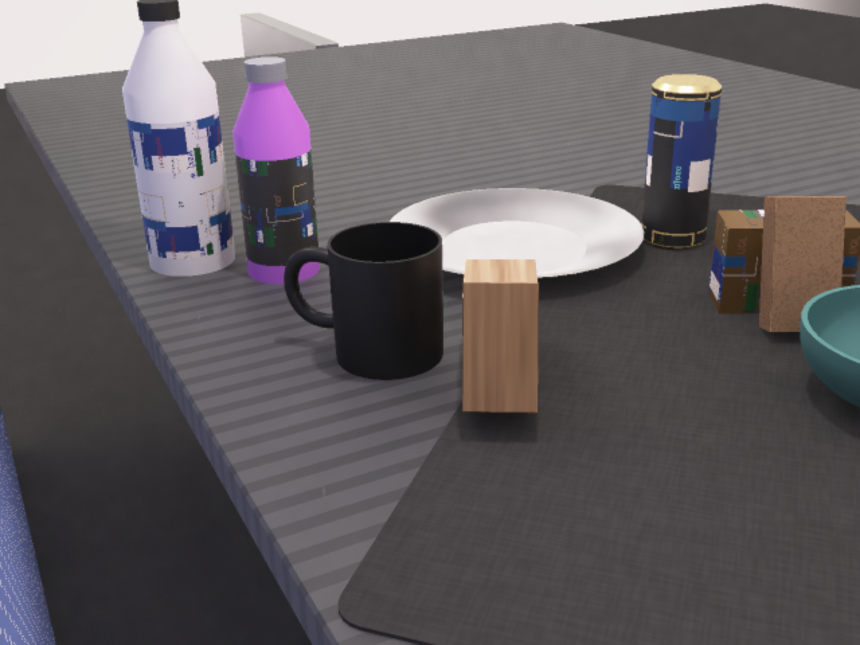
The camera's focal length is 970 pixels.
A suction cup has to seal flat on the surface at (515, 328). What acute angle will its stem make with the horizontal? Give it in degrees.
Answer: 24 deg.
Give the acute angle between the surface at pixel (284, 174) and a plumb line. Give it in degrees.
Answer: 0 deg.
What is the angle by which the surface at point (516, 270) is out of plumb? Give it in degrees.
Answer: 90 deg.
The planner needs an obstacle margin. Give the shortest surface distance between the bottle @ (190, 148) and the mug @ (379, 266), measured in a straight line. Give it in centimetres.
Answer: 15 centimeters.
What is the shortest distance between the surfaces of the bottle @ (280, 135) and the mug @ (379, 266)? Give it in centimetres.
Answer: 10 centimeters.
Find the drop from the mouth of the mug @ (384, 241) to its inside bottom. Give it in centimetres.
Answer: 8 centimeters.
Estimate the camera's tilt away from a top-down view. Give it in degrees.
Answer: 64 deg.
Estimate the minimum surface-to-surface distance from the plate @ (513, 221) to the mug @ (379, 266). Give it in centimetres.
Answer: 6 centimeters.
